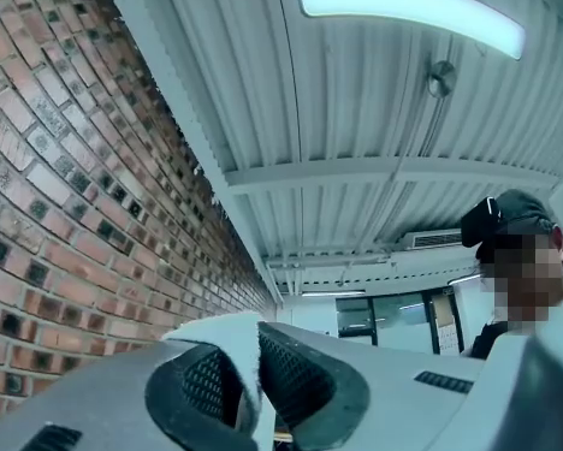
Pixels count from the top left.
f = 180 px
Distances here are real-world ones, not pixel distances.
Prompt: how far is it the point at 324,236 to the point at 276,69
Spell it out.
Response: one hundred ninety-nine centimetres

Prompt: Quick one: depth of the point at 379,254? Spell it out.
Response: two hundred thirty-five centimetres

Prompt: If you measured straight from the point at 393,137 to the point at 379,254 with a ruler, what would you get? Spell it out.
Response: one hundred fifty-four centimetres

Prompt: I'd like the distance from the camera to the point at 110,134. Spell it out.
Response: thirty-six centimetres

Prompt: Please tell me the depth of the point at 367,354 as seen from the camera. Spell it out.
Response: seven centimetres

